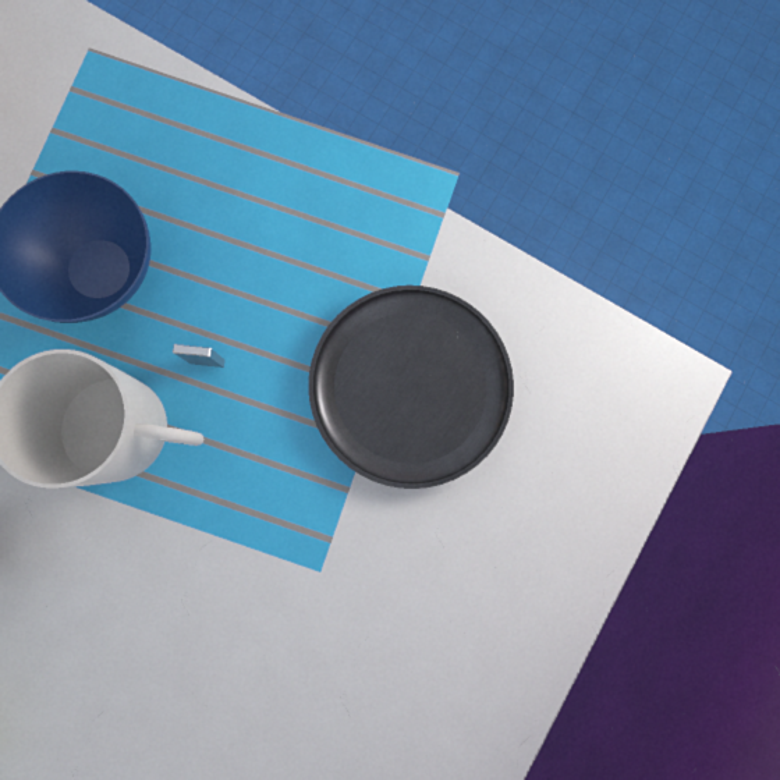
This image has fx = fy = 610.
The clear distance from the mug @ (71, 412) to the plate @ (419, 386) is 9.1 centimetres.
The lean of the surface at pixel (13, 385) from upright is 2°.
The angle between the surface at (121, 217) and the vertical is 36°.
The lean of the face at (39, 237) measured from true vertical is 37°.
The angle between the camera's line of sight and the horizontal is 82°.
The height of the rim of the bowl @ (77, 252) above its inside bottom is 5.7 centimetres.
